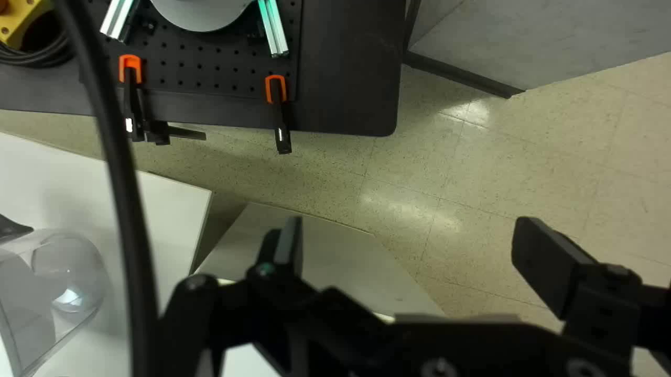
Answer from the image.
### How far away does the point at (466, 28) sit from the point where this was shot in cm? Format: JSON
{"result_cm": 91.4}

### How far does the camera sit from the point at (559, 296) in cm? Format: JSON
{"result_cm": 13.0}

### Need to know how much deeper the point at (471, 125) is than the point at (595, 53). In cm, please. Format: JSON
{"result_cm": 57.3}

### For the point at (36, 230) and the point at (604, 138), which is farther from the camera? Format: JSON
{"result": "point at (604, 138)"}

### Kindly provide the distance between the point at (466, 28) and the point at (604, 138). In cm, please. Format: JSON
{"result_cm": 95.5}

